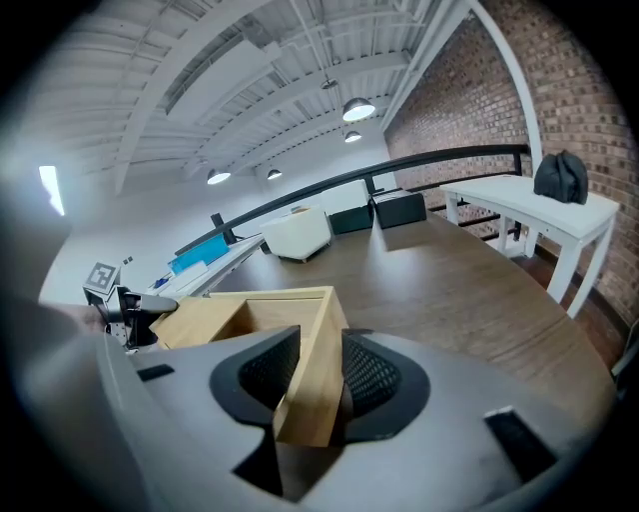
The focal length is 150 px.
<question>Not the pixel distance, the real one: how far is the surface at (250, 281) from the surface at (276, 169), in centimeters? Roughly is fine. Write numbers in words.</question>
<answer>Five hundred ninety-six centimetres.</answer>
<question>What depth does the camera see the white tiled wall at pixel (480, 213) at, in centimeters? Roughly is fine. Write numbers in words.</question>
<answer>Can't see any white tiled wall.</answer>
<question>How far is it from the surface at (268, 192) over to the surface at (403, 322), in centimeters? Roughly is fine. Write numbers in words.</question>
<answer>Six hundred forty-seven centimetres.</answer>
